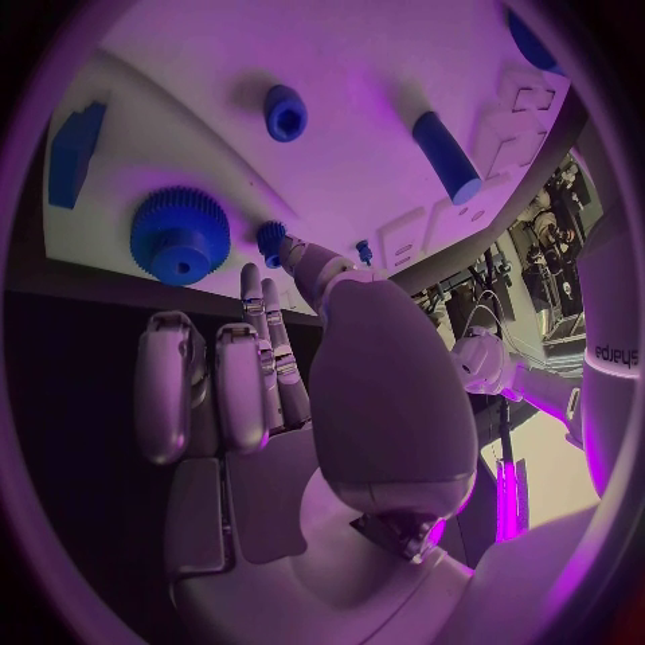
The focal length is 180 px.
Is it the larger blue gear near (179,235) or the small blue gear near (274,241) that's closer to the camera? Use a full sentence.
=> Of the larger blue gear near (179,235) and the small blue gear near (274,241), the one in front from the camera's view is the larger blue gear.
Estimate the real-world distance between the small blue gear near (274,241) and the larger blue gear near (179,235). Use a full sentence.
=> A straight line from the small blue gear near (274,241) to the larger blue gear near (179,235) would be 5.8cm long.
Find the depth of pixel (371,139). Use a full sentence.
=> The z-distance from the camera to pixel (371,139) is 6.8cm.
